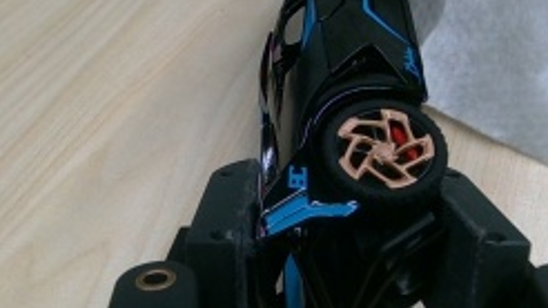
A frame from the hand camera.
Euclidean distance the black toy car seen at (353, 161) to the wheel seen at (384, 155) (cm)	0.5
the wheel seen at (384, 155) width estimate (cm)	1.9
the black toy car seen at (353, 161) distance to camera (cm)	7.4
